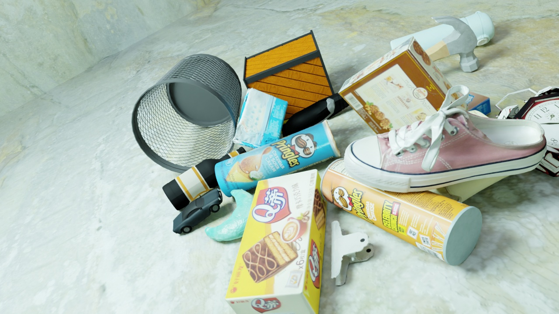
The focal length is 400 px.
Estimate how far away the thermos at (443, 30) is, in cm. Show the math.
Edge pixels: (392, 49), (489, 16)
Physical size across the line of sight ≈ 22.7 cm
Size in the image = √((489 - 392)² + (49 - 16)²) = 102 px
Depth = focal length × physical size / size in the image = 400 × 22.7 / 102 = 89.0 cm
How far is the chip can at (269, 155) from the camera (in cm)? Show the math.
Edge pixels: (217, 182), (333, 137)
Physical size across the line of sight ≈ 23.5 cm
Size in the image = √((333 - 217)² + (182 - 137)²) = 124 px
Depth = focal length × physical size / size in the image = 400 × 23.5 / 124 = 75.8 cm
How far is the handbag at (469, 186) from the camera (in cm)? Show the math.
Edge pixels: (487, 116), (448, 197)
Physical size across the line of sight ≈ 12.8 cm
Size in the image = √((487 - 448)² + (197 - 116)²) = 90 px
Depth = focal length × physical size / size in the image = 400 × 12.8 / 90 = 56.9 cm
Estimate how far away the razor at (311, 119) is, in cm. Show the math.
Edge pixels: (282, 129), (335, 104)
Physical size across the line of sight ≈ 11.5 cm
Size in the image = √((335 - 282)² + (129 - 104)²) = 59 px
Depth = focal length × physical size / size in the image = 400 × 11.5 / 59 = 78.0 cm
